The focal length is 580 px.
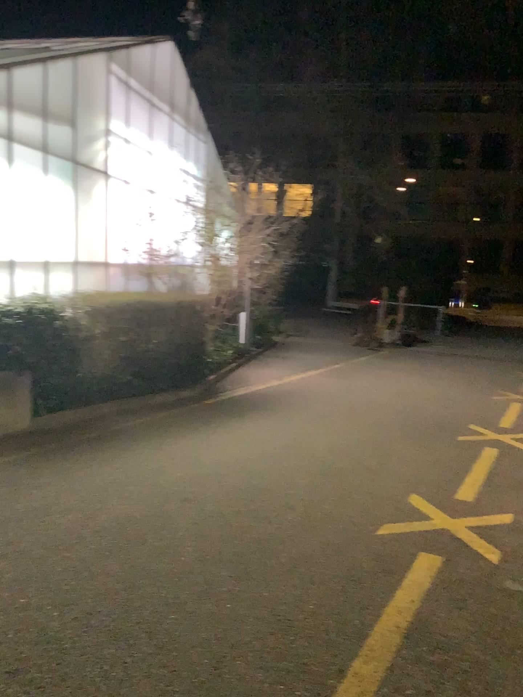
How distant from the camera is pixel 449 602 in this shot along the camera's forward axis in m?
3.20

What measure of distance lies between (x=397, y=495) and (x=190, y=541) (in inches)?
70.1

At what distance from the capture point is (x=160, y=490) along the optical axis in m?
4.70

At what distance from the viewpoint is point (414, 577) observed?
344 cm

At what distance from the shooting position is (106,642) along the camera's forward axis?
273 cm

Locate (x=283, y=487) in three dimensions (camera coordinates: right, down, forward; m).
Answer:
(0.19, 1.23, 4.84)

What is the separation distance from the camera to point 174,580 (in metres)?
3.33

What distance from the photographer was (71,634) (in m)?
2.78

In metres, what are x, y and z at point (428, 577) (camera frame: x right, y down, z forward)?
(1.00, 1.41, 3.45)

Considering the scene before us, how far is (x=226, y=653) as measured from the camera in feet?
8.84

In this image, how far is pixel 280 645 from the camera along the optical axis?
2.77 metres

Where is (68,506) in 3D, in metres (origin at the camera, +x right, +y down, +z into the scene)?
(-1.42, 1.23, 4.28)

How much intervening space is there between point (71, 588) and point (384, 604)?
1719 millimetres

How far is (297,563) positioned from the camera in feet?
11.7
